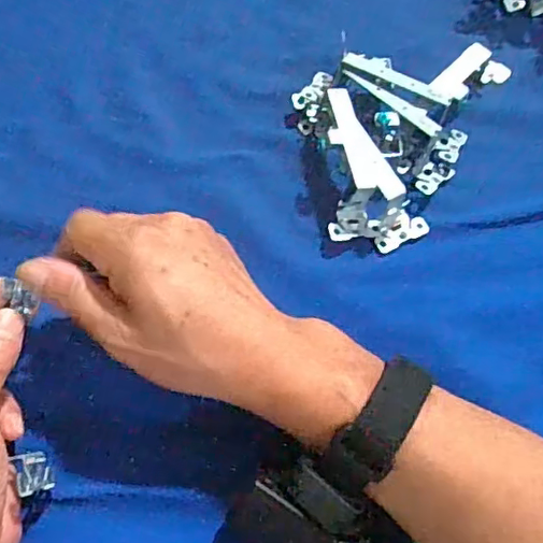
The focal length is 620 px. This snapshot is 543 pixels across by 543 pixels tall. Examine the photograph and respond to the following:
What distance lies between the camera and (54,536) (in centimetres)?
32.1

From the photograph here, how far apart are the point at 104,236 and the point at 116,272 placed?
19mm

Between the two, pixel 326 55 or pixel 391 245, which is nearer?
pixel 391 245

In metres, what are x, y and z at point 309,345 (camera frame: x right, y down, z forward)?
(0.018, 0.035, 0.297)

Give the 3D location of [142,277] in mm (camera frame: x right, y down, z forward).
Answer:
(-58, 3, 279)

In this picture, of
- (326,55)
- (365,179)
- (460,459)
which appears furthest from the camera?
(326,55)

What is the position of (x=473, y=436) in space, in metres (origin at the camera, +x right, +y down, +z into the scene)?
(0.088, 0.072, 0.274)

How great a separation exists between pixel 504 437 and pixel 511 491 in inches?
0.98

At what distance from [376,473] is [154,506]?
125mm

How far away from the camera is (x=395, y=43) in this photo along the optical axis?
1.375 ft

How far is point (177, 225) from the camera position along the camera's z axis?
11.94 inches

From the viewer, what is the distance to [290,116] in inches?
15.93

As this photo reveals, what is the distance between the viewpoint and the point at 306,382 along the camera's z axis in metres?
0.283

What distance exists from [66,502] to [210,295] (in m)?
0.139

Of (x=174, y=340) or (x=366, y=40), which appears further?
(x=366, y=40)

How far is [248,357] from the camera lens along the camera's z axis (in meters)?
0.286

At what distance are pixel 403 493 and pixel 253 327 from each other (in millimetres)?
99

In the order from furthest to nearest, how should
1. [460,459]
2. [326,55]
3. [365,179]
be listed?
[326,55] > [365,179] > [460,459]

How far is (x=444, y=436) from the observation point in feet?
0.894

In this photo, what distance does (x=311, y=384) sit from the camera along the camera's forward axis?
282mm

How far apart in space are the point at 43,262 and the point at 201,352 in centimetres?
9.0

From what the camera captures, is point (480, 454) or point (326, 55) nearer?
point (480, 454)

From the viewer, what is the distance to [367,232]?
371 millimetres
